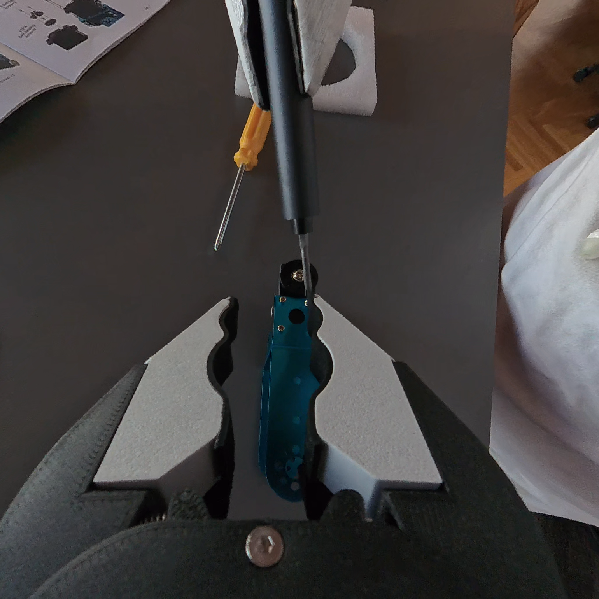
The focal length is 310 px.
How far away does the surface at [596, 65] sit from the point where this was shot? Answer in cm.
I'd say 221.3 centimetres.
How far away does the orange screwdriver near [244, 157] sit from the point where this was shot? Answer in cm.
I'd say 23.4 centimetres.
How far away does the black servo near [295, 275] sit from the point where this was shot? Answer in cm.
I'd say 16.2 centimetres.
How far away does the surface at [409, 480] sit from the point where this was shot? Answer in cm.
I'd say 6.2 centimetres.
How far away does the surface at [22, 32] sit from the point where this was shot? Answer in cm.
I'd say 25.6 centimetres.
